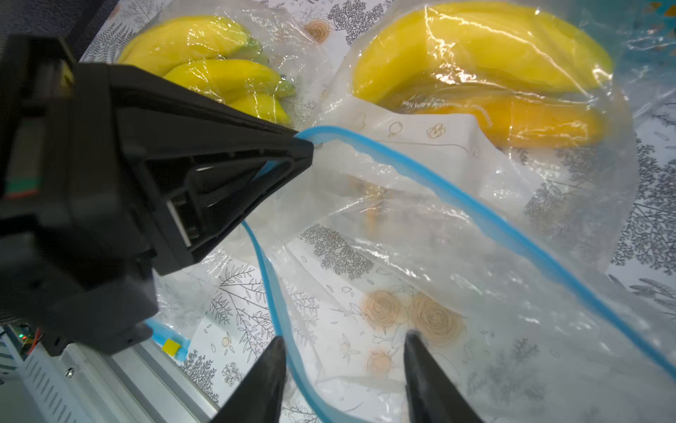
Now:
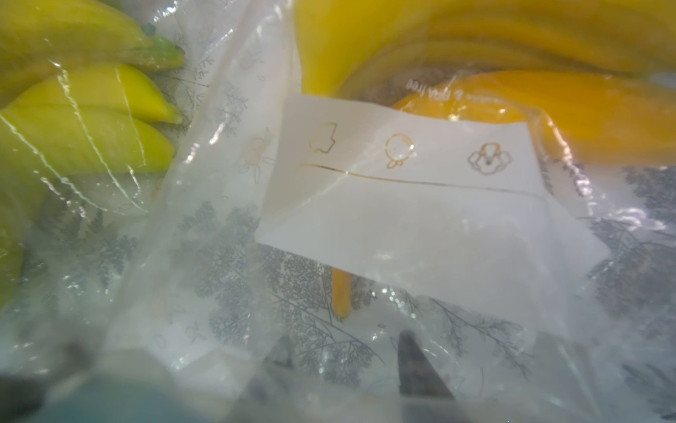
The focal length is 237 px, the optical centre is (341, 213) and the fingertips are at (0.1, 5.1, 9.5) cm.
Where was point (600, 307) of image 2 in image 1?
[533, 230]
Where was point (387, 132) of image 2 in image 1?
[391, 121]
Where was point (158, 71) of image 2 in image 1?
[281, 97]
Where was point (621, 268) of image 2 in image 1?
[548, 208]
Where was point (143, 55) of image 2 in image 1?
[276, 89]
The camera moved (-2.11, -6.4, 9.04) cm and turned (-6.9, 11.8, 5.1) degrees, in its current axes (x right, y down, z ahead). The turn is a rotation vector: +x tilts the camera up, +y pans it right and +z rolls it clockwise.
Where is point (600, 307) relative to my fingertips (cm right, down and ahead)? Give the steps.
In image 1: (533, 230)
Lens distortion: small
Corrected for the turn = (533, 230) rotated by (6.9, -11.8, -5.1) degrees = (463, 188)
Disparity in x = 463 - 600 = -137 px
Pixels from centre = 463 - 341 = 122 px
Depth = (focal length * move right - pixels from centre * move ahead) / disparity = (237 * (-2.11) - 122 * 9.04) / (-137) = (-500.07 - 1102.88) / (-137) = -1602.95 / (-137) = 11.7 cm
Right of the camera ≈ 12.9 cm
Down from the camera ≈ 4.3 cm
Offset = (right, down, depth) - fingertips = (12.9, 4.3, 11.7) - (0.1, 5.1, 9.5) = (12.8, -0.8, 2.2) cm
Between the fingers? no
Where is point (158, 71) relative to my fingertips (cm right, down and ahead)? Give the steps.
In image 1: (281, 97)
Lens distortion: small
Corrected for the turn = (281, 97) rotated by (6.9, -11.8, -5.1) degrees = (205, 56)
Disparity in x = 205 - 158 = 47 px
Pixels from centre = 205 - 341 = -136 px
Depth = (focal length * move right - pixels from centre * move ahead) / disparity = (237 * (-2.11) - (-136) * 9.04) / 47 = (-500.07 - (-1229.44)) / 47 = 729.37 / 47 = 15.5 cm
Right of the camera ≈ -12.0 cm
Down from the camera ≈ -8.7 cm
Offset = (right, down, depth) - fingertips = (-12.0, -8.7, 15.5) - (0.1, 5.1, 9.5) = (-12.1, -13.8, 6.0) cm
Between the fingers? no
